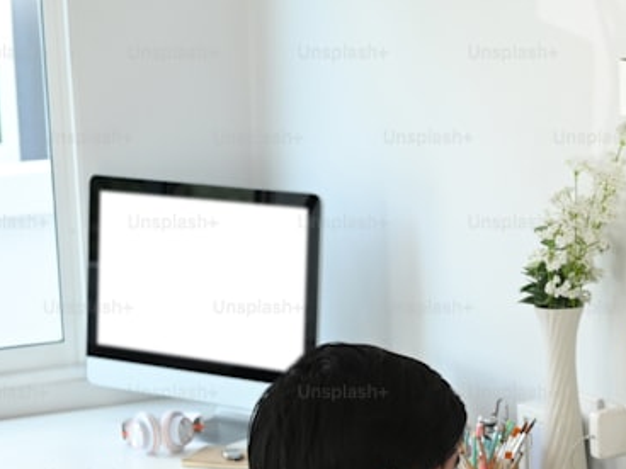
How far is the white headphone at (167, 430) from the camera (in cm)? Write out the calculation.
Edges: (120, 432), (204, 427)
Actual size across the line of sight ≈ 15.3 cm
Size in pixels = √((204 − 120)² + (432 − 427)²) = 84 px
Focal length ≈ 1950 px
Distance from the camera = focal length × actual size / size in pixels = 1950 × 15.3 / 84 = 355.2 cm
